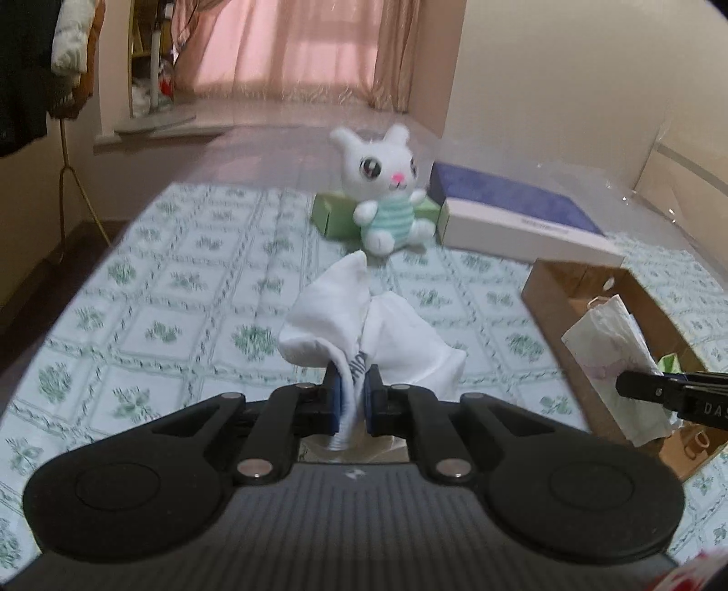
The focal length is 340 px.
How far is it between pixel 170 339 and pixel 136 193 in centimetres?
129.6

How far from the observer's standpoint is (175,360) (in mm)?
280

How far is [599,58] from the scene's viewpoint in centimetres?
96.1

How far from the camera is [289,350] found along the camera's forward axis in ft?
0.473

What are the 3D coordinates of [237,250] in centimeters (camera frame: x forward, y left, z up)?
(43.5, 15.8, 5.1)

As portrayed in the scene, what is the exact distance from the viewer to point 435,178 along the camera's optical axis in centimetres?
63.9

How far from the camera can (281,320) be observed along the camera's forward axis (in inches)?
13.55

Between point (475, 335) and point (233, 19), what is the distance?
2059mm

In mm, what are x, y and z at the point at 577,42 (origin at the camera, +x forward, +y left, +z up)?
(932, -959, 1061)

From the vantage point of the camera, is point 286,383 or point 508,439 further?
point 286,383

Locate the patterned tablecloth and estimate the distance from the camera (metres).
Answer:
(182,328), 0.312 metres

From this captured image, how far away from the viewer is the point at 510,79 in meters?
1.069

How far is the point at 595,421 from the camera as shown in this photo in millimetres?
266

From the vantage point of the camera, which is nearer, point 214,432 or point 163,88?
point 214,432

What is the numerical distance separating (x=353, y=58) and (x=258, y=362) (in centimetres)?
191.5

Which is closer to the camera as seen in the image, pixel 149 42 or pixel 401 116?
pixel 149 42

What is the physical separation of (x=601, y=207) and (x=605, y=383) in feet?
3.220

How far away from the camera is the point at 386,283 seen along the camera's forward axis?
424mm

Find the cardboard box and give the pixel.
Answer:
(564, 282)
